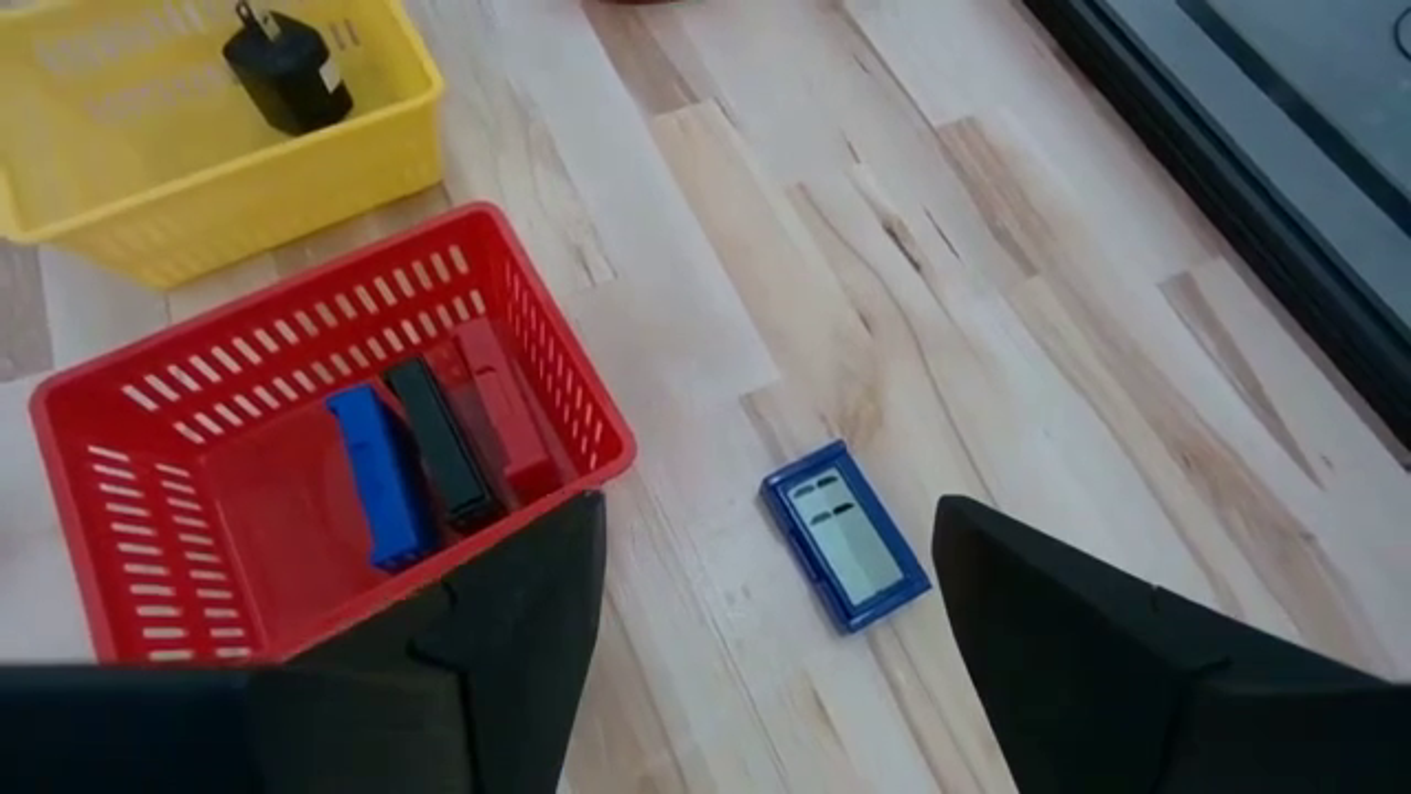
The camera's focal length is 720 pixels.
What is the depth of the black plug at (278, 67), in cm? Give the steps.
True span ≈ 3.9 cm
Opposite edges: (245, 88), (322, 40)
Span in the image = √((322 − 245)² + (88 − 40)²) = 91 px
Distance = focal length × true span ÷ span in the image = 720 × 3.9 ÷ 91 = 30.9 cm
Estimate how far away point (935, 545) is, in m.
0.108
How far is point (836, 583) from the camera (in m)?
0.253
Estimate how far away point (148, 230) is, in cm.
25.2
